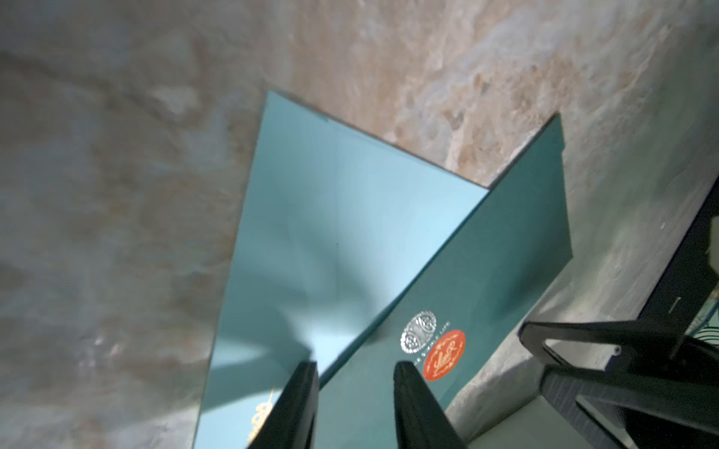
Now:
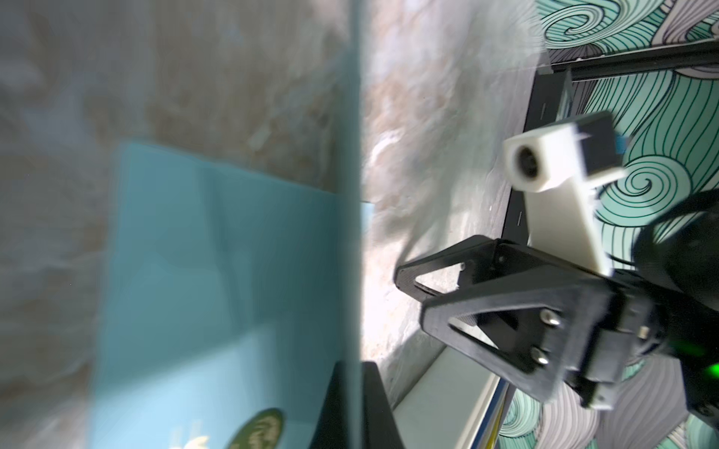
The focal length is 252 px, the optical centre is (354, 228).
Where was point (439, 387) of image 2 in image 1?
[538, 435]
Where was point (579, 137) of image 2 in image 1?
out of view
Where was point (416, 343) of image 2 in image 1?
[517, 376]
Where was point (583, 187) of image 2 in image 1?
out of view
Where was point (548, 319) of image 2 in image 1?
out of view
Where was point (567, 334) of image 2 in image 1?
out of view
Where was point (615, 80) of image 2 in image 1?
out of view
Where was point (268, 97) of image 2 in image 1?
[398, 99]
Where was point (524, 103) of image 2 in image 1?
out of view
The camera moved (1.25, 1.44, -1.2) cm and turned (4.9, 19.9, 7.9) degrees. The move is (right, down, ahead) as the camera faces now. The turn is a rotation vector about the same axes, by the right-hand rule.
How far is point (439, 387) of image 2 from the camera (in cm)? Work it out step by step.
Match in image 1: (538, 435)
Lens distortion: small, but non-square pixels can throw off triangulation
Depth ≈ 24.8 cm
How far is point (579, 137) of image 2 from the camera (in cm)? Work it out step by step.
Match in image 1: out of view, so can't triangulate
Depth ≈ 14.4 cm
